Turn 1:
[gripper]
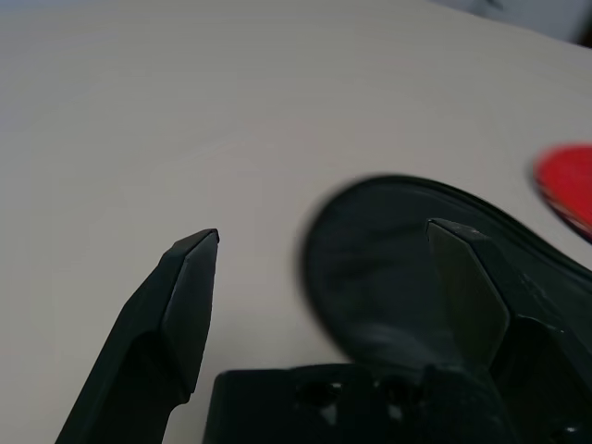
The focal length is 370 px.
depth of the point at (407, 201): 33.6 centimetres
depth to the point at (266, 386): 6.4 centimetres
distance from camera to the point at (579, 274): 28.9 centimetres
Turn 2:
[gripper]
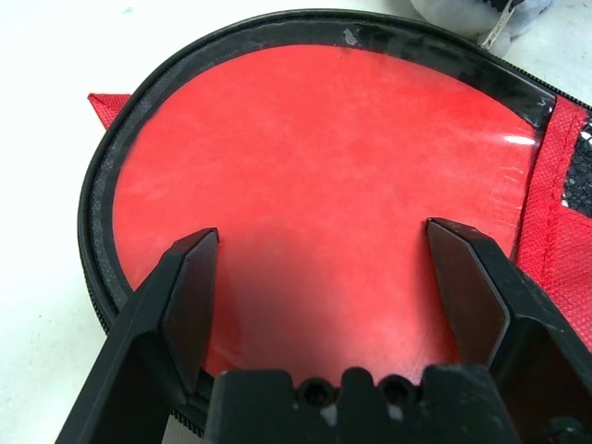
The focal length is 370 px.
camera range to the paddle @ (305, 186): 12.6 centimetres
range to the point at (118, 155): 12.2 centimetres
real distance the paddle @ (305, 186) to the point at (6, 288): 9.9 centimetres
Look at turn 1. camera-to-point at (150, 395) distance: 8.5 centimetres
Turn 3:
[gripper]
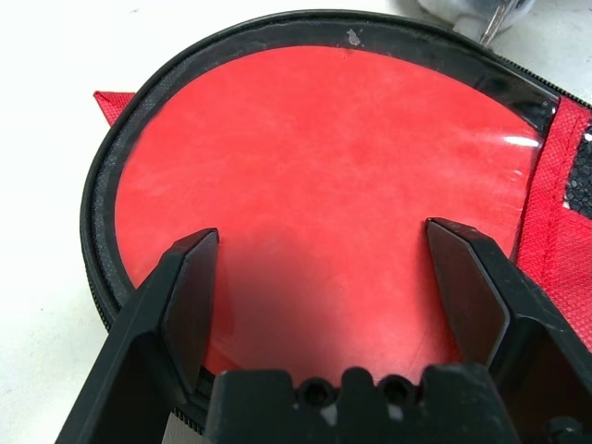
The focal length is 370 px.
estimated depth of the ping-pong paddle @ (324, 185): 12.6 centimetres
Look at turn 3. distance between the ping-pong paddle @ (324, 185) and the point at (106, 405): 8.8 centimetres
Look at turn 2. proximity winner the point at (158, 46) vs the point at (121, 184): The point at (121, 184)
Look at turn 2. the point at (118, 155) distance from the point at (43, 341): 6.1 centimetres
